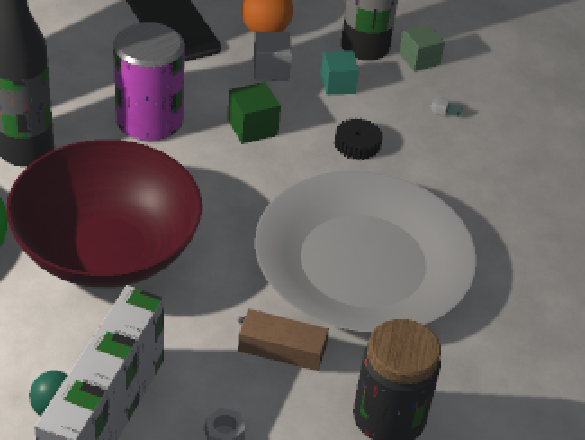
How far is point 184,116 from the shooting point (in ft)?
4.59

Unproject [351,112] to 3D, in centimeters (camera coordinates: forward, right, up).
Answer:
(142.7, 6.8, 12.2)

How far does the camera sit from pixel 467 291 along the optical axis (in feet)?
3.98

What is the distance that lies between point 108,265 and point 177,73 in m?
0.23

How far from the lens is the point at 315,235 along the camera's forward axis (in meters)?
1.28

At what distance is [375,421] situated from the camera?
1082 mm

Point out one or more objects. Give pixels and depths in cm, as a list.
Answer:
- nut (222, 439): 107.7 cm
- can (148, 82): 130.3 cm
- bowl (103, 211): 127.7 cm

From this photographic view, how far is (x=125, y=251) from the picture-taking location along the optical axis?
1242mm

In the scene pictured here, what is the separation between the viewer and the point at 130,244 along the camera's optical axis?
4.099 feet

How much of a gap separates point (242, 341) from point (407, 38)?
19.52 inches

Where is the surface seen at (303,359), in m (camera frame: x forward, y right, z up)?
(1.152, 0.010, -0.129)

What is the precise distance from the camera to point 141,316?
1073 millimetres

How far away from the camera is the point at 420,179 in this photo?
1357 mm
